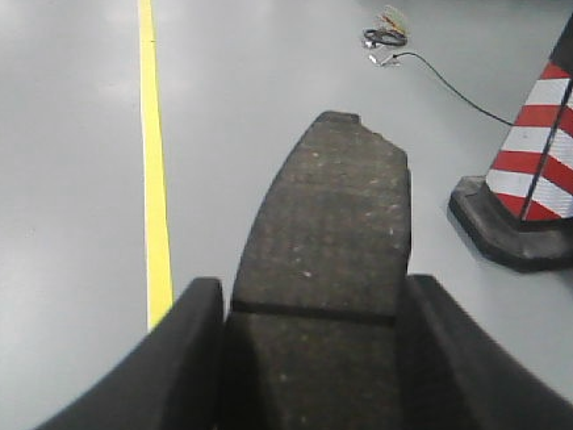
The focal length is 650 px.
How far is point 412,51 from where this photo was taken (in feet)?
9.064

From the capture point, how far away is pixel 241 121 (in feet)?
7.124

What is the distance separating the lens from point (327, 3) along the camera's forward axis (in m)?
3.171

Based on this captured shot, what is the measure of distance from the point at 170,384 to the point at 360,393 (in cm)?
3.9

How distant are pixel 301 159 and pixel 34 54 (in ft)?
8.307

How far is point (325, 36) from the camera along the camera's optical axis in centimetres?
283.5

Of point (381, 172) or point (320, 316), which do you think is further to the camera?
point (381, 172)

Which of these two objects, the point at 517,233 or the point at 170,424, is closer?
the point at 170,424

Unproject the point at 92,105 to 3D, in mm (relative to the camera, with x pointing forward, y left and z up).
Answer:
(2161, 642, 363)

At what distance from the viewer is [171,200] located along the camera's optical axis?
1802 mm

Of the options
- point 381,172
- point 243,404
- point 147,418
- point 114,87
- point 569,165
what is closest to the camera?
point 147,418

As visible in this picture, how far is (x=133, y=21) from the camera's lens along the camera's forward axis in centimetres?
275.7

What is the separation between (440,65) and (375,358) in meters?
2.737

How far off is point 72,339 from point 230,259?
0.406 meters

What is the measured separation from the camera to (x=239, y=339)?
11.8 cm

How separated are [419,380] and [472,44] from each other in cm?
303.0

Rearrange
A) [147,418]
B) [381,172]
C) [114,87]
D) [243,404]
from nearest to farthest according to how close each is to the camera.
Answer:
[147,418] < [243,404] < [381,172] < [114,87]

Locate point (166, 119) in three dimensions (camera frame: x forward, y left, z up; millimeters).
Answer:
(2142, 398, 317)

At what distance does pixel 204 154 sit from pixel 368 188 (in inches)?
74.29

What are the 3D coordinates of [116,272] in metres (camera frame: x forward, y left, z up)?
(1.562, 0.398, -0.134)

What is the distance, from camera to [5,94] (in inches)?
85.79

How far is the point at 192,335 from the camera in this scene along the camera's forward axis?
101 millimetres

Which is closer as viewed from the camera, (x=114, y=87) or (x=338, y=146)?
(x=338, y=146)
